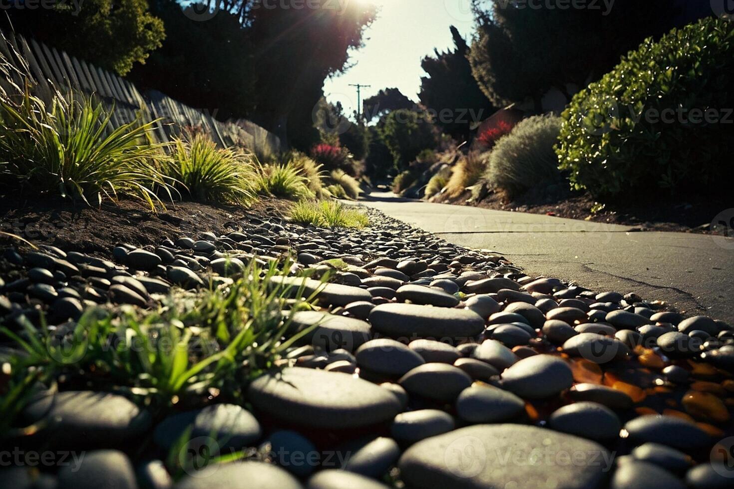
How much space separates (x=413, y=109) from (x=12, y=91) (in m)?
47.0

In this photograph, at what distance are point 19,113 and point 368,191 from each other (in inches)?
825

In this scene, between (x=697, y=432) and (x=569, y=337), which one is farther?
(x=569, y=337)

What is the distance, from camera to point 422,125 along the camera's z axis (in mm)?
31859

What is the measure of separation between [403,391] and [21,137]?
102 inches

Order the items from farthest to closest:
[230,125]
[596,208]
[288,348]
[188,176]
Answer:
[230,125]
[596,208]
[188,176]
[288,348]

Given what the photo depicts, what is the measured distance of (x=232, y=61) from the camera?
1175 cm

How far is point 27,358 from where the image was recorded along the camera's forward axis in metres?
0.91

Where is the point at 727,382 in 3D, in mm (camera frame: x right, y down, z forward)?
(1022, 392, 1284)

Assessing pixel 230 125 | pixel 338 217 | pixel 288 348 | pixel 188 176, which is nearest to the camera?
pixel 288 348

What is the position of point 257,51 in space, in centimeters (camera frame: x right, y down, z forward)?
(-370, -657, 1537)

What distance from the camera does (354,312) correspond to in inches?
67.6

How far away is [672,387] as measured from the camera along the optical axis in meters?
1.28

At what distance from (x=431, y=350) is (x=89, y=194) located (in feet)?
7.30

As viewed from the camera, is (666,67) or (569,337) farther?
(666,67)

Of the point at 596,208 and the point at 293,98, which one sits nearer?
the point at 596,208

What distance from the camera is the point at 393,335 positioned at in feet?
5.21

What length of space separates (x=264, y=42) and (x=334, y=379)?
1691cm

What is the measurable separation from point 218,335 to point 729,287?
222 centimetres

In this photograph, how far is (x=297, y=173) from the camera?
9.12m

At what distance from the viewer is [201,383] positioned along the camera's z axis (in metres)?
1.00

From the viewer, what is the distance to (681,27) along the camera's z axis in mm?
12062

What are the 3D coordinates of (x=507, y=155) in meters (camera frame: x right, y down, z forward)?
(2.65, -1.67, 8.55)
